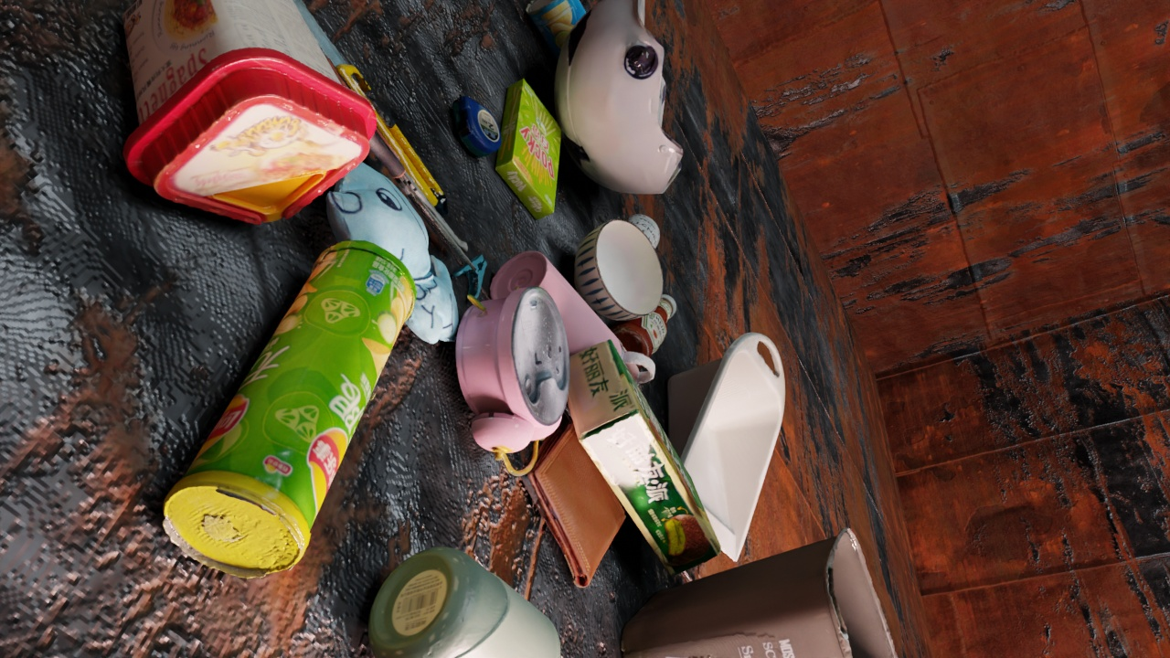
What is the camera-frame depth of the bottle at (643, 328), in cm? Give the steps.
Edge pixels: (618, 338), (676, 303)
Actual span across the view ≈ 8.6 cm
Span in the image = √((676 - 618)² + (338 - 303)²) = 68 px
Focal length ≈ 840 px
Distance from the camera = focal length · actual span / span in the image = 840 · 8.6 / 68 = 106.2 cm
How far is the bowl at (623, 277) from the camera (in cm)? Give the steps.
Edge pixels: (618, 219), (618, 321)
Actual span across the view ≈ 11.8 cm
Span in the image = 321 - 219 = 102 px
Distance from the camera = focal length · actual span / span in the image = 840 · 11.8 / 102 = 97.2 cm
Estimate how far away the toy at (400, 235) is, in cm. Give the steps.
Edge pixels: (336, 183), (456, 330)
Actual span across the view ≈ 14.4 cm
Span in the image = √((456 - 336)² + (330 - 183)²) = 190 px
Distance from the camera = focal length · actual span / span in the image = 840 · 14.4 / 190 = 63.7 cm
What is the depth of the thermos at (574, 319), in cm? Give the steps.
Edge pixels: (501, 266), (655, 371)
Actual span across the view ≈ 18.6 cm
Span in the image = √((655 - 501)² + (371 - 266)²) = 186 px
Distance from the camera = focal length · actual span / span in the image = 840 · 18.6 / 186 = 84.0 cm
